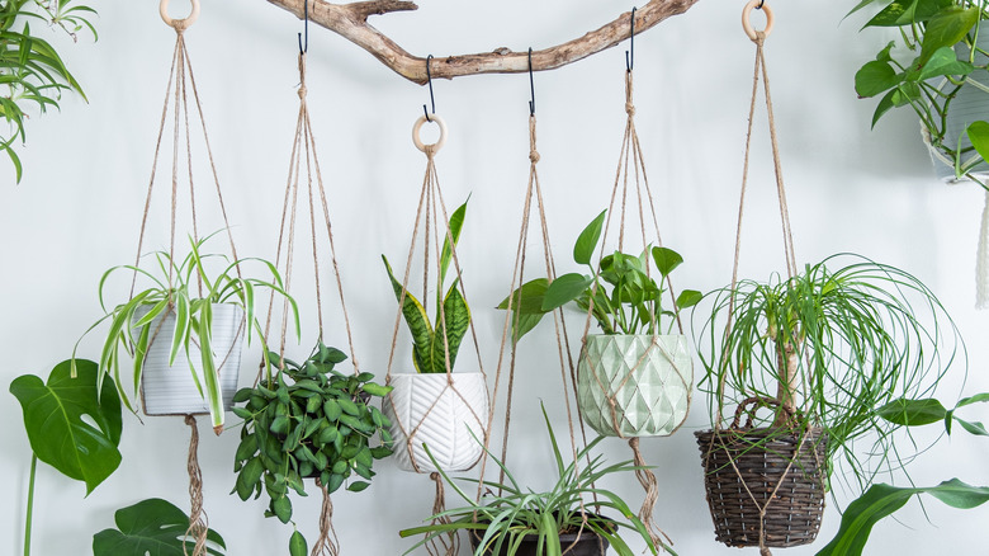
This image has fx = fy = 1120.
> So how far is the hanging planter seen at (188,368) from the rope tassel seen at (649,496)?
A: 0.82 m
B: 0.56 m
B
> So how far is the hanging basket seen at (765,485) from the black s-hook seen at (430,83)?
A: 0.64 m
B: 3.50 m
C: 1.13 m
D: 1.99 m
A
> will need to grip the hanging basket seen at (765,485), how wide is it
A: 0.28 m
B: 0.16 m
B
> Report the longest visible dimension of the rope tassel seen at (649,496).
A: 0.13 m
B: 0.03 m
C: 0.08 m
D: 0.05 m
A
> Actual length of the black s-hook seen at (430,83), please.
A: 0.05 m
B: 0.08 m
B
